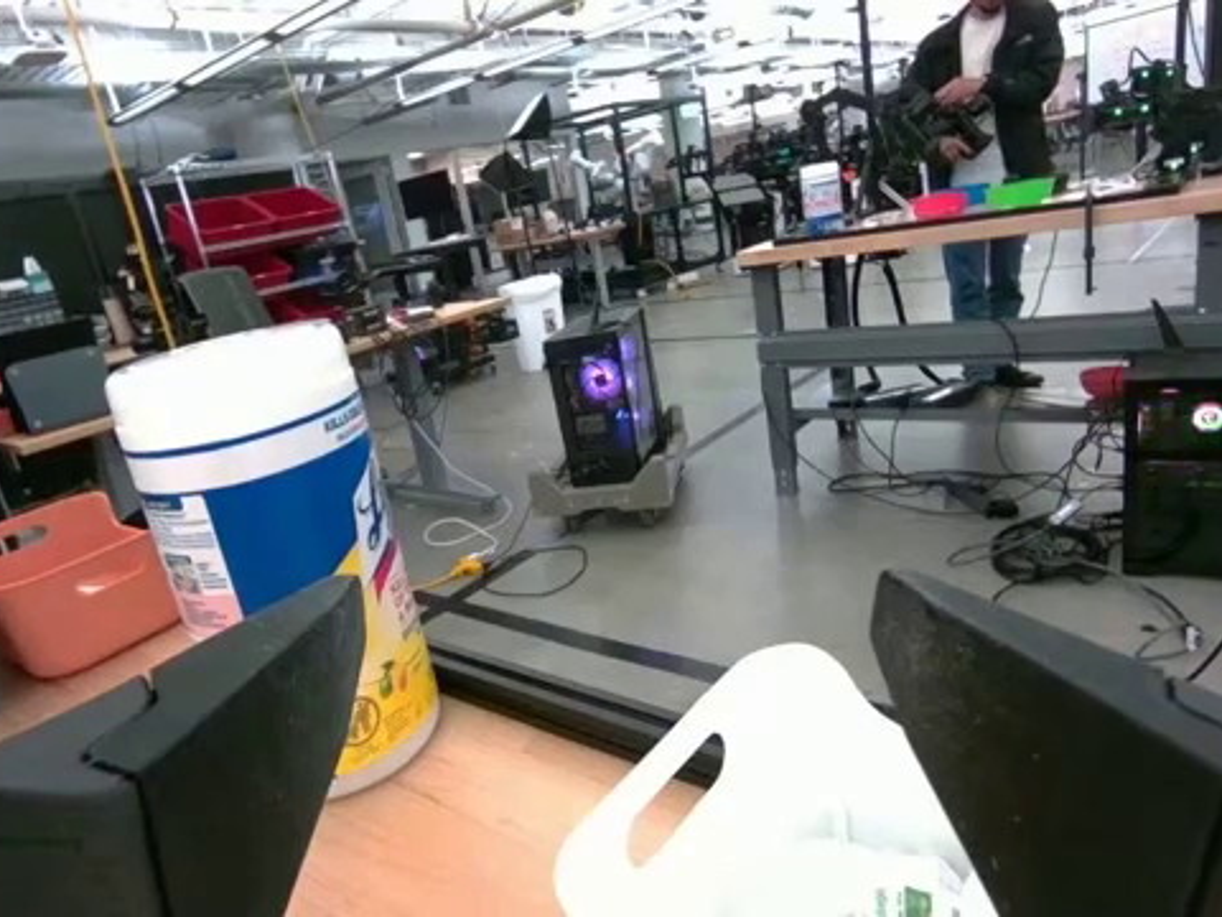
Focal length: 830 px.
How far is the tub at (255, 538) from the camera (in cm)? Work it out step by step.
True size ≈ 9.7 cm
Edge pixels: (177, 600), (392, 528)
Size in pixels = sqrt((392 - 177)^2 + (600 - 528)^2) = 227 px
Depth = focal length * true size / size in pixels = 830 * 9.7 / 227 = 35.5 cm
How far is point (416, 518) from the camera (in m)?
2.720
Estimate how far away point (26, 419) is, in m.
1.868
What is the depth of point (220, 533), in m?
0.332
